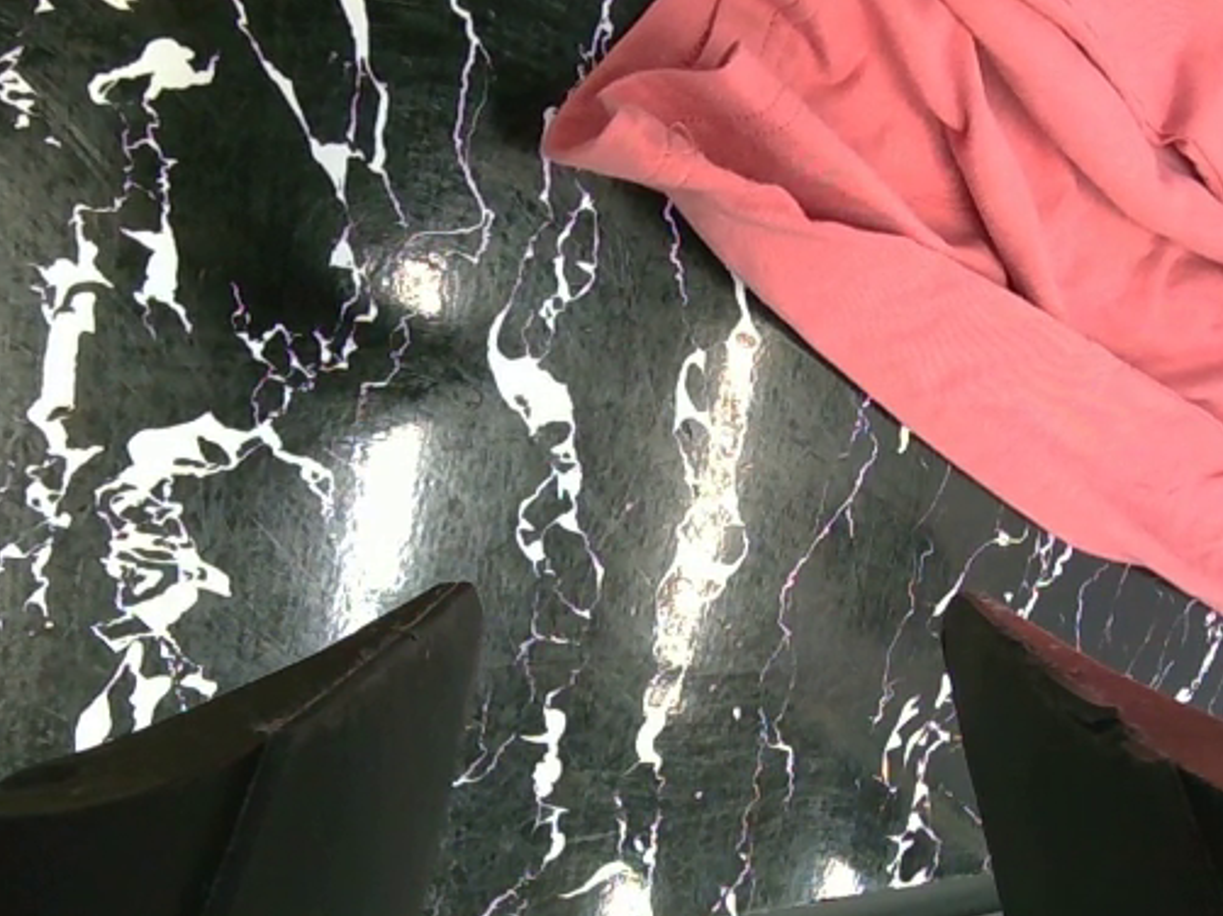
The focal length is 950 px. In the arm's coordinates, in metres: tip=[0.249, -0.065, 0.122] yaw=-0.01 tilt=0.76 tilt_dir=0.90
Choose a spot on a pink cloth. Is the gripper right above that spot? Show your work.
Pink cloth: pixel (1107, 176)
Spot straight below the gripper: (490, 452)
Offset right in the image: about 0.199 m
Offset up in the image: about 0.072 m
Image right, in the arm's axes = (cos(yaw), sin(yaw)) = (cos(-0.01), sin(-0.01)) = (1.000, -0.010)
Image up, in the arm's axes = (-sin(yaw), cos(yaw)) = (0.010, 1.000)
Move = offset right * image right + offset up * image up = 0.199 * (1.000, -0.010) + 0.072 * (0.010, 1.000) = (0.200, 0.070) m
Goal = tip + move = (0.249, -0.065) + (0.200, 0.070) = (0.449, 0.005) m
Distance to move = sqrt(0.200^2 + 0.070^2) = 0.212 m
Lined up (within 0.02 m)? 0.212 >= 0.02, so no
